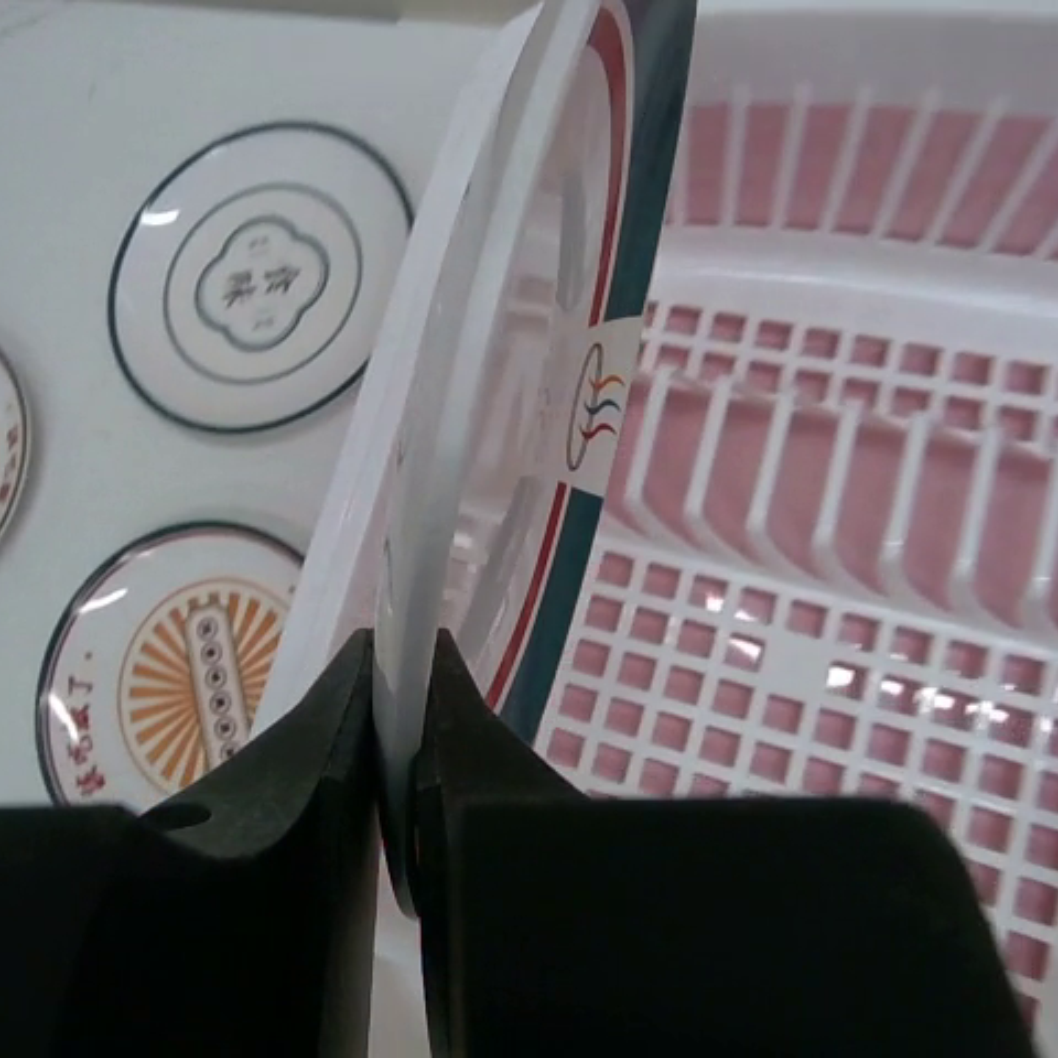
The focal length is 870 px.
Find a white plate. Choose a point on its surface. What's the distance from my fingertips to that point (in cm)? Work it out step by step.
Where the fingertips would meet: at (405, 648), depth ≈ 14.9 cm
White plate: at (263, 254), depth ≈ 47.6 cm
Forward = object depth − fingertip depth = 47.6 − 14.9 = 32.7 cm
Right of the fingertips ≈ -8.9 cm
Down from the fingertips ≈ -17.3 cm
Straight-line distance = √(forward² + right² + down²) = √(32.7² + (-8.9)² + (-17.3)²) = 38.0 cm
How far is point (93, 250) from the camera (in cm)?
51.5
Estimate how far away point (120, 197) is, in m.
0.517
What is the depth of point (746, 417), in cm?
37.6
